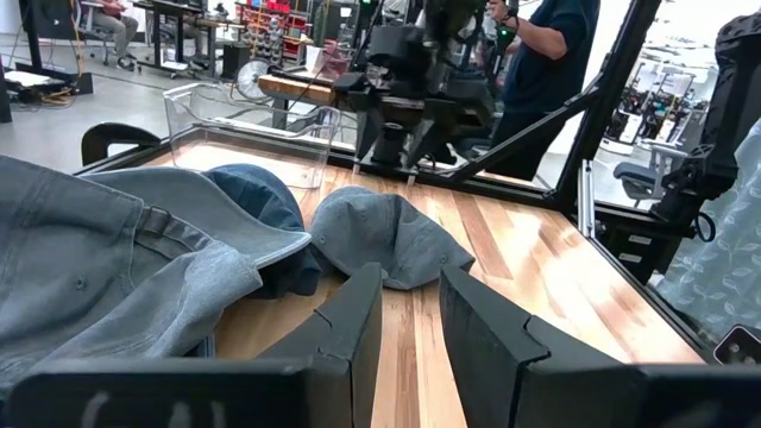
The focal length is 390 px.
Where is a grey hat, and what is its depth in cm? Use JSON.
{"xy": [381, 232], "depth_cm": 43.0}
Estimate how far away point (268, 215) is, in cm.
39.9
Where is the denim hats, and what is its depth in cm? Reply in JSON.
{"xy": [107, 257], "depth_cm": 27.5}
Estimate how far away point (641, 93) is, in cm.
363.5
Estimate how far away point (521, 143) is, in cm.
74.3
